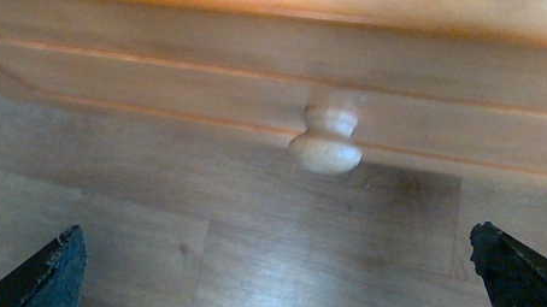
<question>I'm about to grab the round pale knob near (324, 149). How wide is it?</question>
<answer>1.9cm</answer>
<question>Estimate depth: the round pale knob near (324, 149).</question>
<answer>16.1cm</answer>
